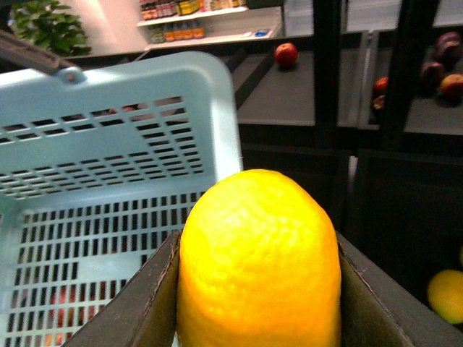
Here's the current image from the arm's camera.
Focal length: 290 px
1. the red apple broader than 20 centimeters
Return a boolean.
false
2. The lemon and the yellow fruit: which one is nearer to the camera?
lemon
3. Could you estimate how far the red apple is from the camera (cm)? Round it. Number only.
125
